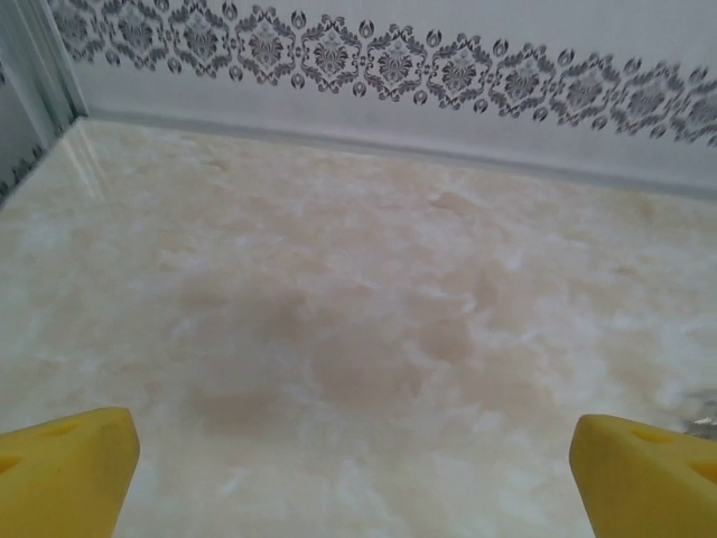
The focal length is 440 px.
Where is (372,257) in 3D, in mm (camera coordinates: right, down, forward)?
(17, -12, 348)

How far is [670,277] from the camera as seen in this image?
0.365m

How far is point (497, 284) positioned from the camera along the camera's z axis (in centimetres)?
34.3

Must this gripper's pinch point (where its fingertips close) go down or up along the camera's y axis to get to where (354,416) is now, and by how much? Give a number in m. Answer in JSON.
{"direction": "down", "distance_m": 0.052}

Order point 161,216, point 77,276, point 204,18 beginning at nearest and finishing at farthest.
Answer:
1. point 77,276
2. point 161,216
3. point 204,18

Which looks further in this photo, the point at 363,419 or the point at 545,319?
the point at 545,319

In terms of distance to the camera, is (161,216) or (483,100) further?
(483,100)

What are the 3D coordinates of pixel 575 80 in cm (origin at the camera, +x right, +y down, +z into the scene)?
(20.7, -17.8, 40.3)

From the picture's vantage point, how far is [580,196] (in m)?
0.422

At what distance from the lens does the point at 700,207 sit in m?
0.431

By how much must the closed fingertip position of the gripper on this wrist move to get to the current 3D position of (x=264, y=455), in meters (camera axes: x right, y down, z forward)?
(-0.049, 0.068, 0.153)

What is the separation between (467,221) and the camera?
38.4 centimetres

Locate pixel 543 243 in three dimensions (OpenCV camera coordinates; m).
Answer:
(0.165, -0.025, 0.375)

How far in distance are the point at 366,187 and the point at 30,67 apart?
13.16 inches

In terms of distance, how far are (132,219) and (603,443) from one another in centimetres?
35.6

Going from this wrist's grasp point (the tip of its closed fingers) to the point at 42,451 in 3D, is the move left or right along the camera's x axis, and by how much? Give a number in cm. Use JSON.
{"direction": "left", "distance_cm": 5.2}

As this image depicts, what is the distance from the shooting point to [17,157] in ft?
1.344

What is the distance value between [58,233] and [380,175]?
0.888ft

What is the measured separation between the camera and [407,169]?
0.422 m

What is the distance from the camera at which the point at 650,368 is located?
1.005ft

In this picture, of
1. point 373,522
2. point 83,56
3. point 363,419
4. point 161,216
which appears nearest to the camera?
point 373,522

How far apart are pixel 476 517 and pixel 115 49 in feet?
1.594

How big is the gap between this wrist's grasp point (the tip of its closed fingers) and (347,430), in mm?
176

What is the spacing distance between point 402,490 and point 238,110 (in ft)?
1.265

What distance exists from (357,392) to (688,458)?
21.6 centimetres

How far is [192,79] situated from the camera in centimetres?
43.2

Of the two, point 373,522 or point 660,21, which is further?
point 660,21
